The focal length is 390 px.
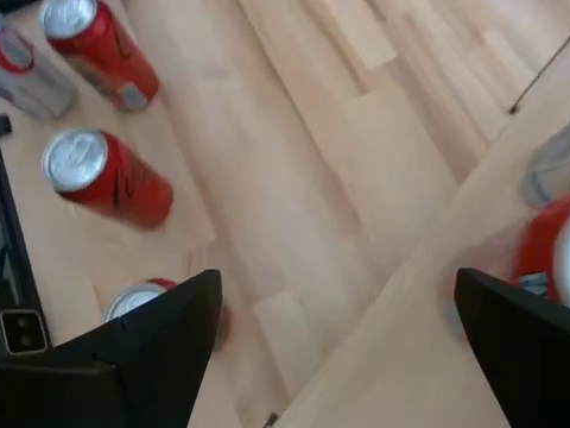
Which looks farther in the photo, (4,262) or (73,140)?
(4,262)

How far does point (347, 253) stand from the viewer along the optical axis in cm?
38.4

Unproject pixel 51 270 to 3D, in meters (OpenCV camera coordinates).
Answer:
(-0.248, 0.060, 0.421)

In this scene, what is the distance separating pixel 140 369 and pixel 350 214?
34.2 centimetres

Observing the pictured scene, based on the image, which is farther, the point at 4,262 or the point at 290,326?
the point at 4,262

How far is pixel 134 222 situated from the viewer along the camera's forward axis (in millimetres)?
385

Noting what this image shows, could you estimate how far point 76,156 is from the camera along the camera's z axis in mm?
311

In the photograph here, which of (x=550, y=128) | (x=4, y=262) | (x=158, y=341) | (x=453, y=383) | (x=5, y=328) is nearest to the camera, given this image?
(x=158, y=341)

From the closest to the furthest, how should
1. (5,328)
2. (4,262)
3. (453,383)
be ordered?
(453,383), (5,328), (4,262)

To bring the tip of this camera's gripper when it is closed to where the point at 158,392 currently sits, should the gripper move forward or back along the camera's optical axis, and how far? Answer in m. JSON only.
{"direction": "back", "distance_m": 0.036}

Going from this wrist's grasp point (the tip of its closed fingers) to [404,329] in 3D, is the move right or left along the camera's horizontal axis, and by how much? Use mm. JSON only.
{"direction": "right", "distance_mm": 53}

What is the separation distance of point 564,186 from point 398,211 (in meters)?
0.20

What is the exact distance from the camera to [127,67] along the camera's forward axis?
40.4cm

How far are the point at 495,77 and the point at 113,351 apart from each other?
0.47 meters

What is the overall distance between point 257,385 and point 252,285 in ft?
0.31

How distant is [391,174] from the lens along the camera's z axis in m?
0.40

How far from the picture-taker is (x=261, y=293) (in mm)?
385

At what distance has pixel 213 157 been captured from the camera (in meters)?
0.43

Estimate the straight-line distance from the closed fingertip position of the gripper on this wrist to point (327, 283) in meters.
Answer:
0.28

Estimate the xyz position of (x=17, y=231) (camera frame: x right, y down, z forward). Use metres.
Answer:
(-0.296, 0.019, 0.440)

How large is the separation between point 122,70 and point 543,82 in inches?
14.85

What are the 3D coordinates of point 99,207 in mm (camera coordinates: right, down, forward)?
(-156, -5, 332)

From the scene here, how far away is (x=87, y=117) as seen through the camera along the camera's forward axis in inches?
18.48

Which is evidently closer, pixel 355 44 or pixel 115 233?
pixel 115 233

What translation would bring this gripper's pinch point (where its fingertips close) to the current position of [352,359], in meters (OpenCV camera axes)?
(0.022, 0.065, 0.112)

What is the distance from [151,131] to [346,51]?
0.805 ft

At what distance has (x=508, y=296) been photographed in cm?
8.2
